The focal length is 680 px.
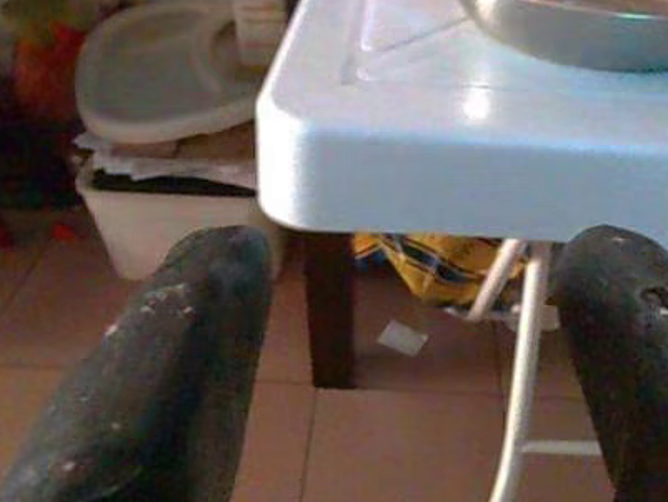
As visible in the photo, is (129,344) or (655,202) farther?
(655,202)

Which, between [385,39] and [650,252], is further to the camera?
[385,39]

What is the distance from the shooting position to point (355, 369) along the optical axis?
40.37 inches

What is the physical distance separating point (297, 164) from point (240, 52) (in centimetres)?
100.2

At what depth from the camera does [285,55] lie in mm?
264

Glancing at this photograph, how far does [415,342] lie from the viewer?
106.2cm

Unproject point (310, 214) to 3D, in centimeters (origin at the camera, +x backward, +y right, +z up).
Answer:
(-22.9, -0.8, 1.2)

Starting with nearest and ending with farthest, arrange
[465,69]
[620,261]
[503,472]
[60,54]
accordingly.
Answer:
[620,261]
[465,69]
[503,472]
[60,54]

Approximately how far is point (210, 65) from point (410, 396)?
2.091 feet

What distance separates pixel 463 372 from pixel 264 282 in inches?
37.74

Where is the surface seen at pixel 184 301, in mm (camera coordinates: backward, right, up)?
(-74, -16, -5)

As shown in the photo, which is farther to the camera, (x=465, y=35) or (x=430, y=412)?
(x=430, y=412)

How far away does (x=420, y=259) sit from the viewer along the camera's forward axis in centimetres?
96.7

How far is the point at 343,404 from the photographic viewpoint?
0.990m

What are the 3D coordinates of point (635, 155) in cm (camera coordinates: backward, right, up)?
(-20.2, 9.2, 2.9)

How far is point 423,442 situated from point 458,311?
186 mm

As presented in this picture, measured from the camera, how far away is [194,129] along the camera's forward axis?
3.466ft

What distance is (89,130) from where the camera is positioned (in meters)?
1.091

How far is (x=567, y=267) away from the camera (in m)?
0.097

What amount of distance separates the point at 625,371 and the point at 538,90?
17.8cm

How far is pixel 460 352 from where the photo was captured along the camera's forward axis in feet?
3.425

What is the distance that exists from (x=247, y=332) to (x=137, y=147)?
1017 millimetres

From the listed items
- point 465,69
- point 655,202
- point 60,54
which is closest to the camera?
point 655,202
